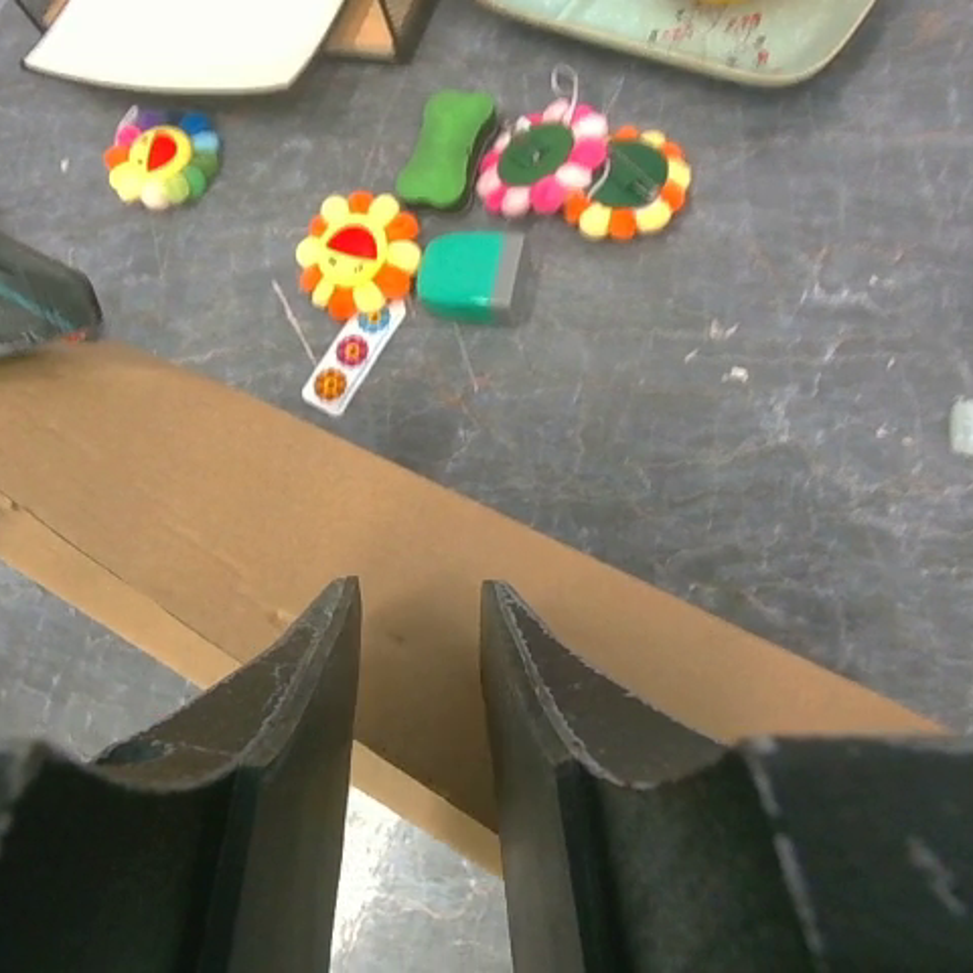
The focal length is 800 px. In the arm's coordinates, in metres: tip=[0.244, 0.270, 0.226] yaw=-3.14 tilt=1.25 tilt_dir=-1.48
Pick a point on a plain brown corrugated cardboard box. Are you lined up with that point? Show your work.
Plain brown corrugated cardboard box: at (175, 505)
Where the gripper would land if lowered vertically: (436, 612)
Gap right in the picture ~ -0.062 m
Gap up in the picture ~ 0.028 m
Picture right, in the arm's axes = (cos(yaw), sin(yaw)) = (cos(-3.14), sin(-3.14)) = (-1.000, -0.002)
Picture up, in the arm's axes = (-sin(yaw), cos(yaw)) = (0.002, -1.000)
Move = gap right * picture right + gap up * picture up = -0.062 * (-1.000, -0.002) + 0.028 * (0.002, -1.000) = (0.062, -0.028) m
Goal = tip + move = (0.244, 0.270) + (0.062, -0.028) = (0.306, 0.242) m
Distance to move = sqrt(0.062**2 + (-0.028)**2) = 0.068 m
Lined up (within 0.02 m)? 0.068 >= 0.02, so no
